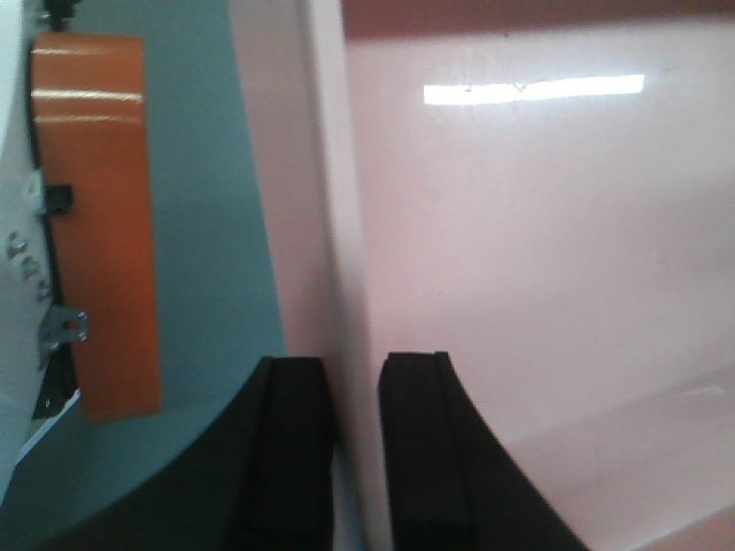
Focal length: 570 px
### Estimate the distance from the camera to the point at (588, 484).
21.3 centimeters

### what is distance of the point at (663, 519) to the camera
20.2 centimeters

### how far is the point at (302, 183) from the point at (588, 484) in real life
17.0 centimeters

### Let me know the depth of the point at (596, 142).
22.5 centimeters

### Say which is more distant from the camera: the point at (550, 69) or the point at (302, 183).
The point at (550, 69)

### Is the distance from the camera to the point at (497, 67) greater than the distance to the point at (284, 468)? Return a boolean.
True

